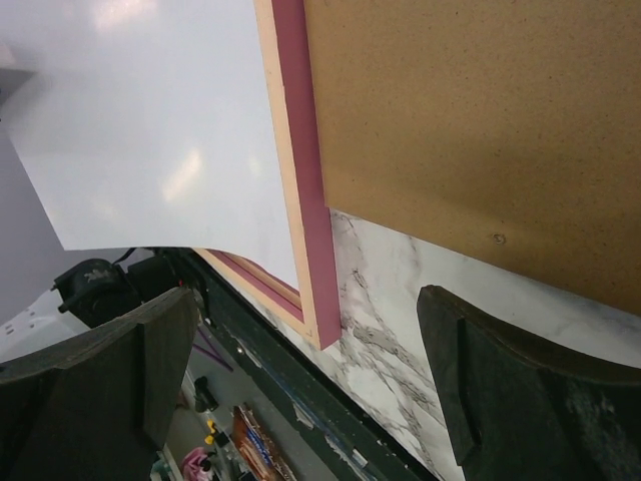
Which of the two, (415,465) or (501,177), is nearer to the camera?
(501,177)

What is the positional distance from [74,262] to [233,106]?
2.265 feet

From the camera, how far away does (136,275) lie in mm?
547

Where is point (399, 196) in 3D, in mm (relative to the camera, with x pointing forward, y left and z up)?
(180, -35, 21)

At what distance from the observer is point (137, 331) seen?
3.99 inches

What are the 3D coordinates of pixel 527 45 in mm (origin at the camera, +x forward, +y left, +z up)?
(116, -61, 59)

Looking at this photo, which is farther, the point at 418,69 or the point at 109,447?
the point at 418,69

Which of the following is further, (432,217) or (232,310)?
(232,310)

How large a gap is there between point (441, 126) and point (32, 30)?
332 mm

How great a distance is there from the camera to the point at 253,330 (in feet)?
1.439

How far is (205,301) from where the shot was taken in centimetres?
53.5

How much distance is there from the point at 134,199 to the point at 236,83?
6.94 inches

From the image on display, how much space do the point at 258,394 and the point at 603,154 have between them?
1.602 ft

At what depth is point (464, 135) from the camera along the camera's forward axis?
5.63 inches

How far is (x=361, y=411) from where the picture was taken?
311 millimetres

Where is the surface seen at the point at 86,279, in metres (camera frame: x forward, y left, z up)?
(0.507, 0.308, -0.047)

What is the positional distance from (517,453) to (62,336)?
1.821 feet

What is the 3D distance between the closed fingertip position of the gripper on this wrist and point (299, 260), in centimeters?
9.4

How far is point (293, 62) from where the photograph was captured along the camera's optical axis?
0.616 feet

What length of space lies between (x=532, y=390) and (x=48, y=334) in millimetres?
564

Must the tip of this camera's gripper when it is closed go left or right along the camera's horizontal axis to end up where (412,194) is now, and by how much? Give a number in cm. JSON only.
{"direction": "right", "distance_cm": 4.5}

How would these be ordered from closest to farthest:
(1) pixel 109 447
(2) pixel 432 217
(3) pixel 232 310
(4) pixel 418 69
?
(1) pixel 109 447 < (4) pixel 418 69 < (2) pixel 432 217 < (3) pixel 232 310

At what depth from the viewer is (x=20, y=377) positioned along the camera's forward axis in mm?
67

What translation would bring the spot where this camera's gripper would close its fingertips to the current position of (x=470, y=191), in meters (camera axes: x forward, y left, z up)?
(0.001, -0.062, 0.039)

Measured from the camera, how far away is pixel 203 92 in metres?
0.268

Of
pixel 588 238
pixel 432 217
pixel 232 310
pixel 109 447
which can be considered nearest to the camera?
pixel 109 447

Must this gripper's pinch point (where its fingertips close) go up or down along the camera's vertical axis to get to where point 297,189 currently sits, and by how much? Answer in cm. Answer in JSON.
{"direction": "up", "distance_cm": 4.8}
